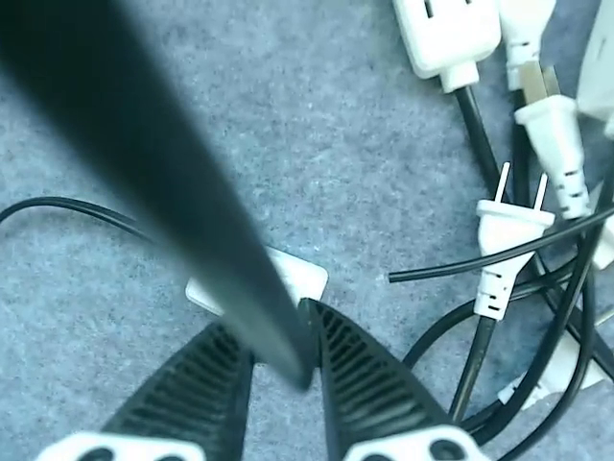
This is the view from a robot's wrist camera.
Which object has the greater depth, the white outlet socket at (298, 278) or the loose two-prong plug at (512, 229)? Tell me briefly.
Answer:
the white outlet socket
I need the actual distance from the point at (386, 54) to the loose two-prong plug at (512, 229), not the on-screen one. No need to be exact. Tell me briefly.
Answer:
About 75 millimeters apart.
In terms of distance to the camera, which is greater: the point at (310, 186) or the point at (524, 38)? Answer in a sentence.
Answer:
The point at (310, 186) is more distant.
Looking at this photo, what's the depth of the point at (62, 364)? No need to be exact. Answer in a sentence.
Answer:
I'd estimate 198 millimeters.
If I'm looking through this camera, how far away is the point at (43, 200)? No need to be exact. Answer in a sentence.
Answer:
The depth is 183 millimeters.
Which is closer to the camera if you compare the point at (253, 381) and the point at (386, 54)? Answer in a sentence.
Answer:
The point at (386, 54) is the nearer one.
